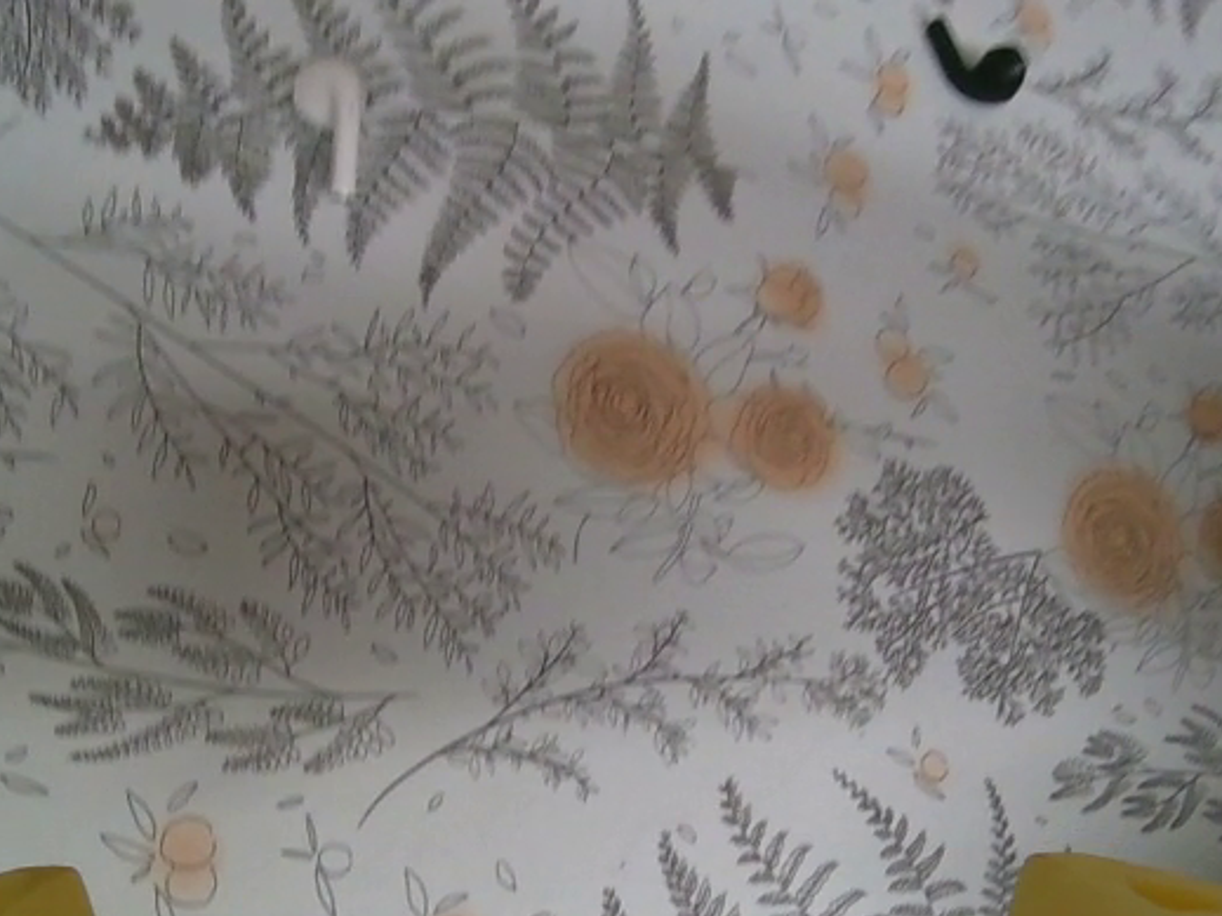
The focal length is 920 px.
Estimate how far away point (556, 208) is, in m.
0.230
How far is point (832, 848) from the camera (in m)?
0.217
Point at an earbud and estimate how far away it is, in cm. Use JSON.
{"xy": [999, 71], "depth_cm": 26.4}
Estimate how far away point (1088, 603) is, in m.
0.248
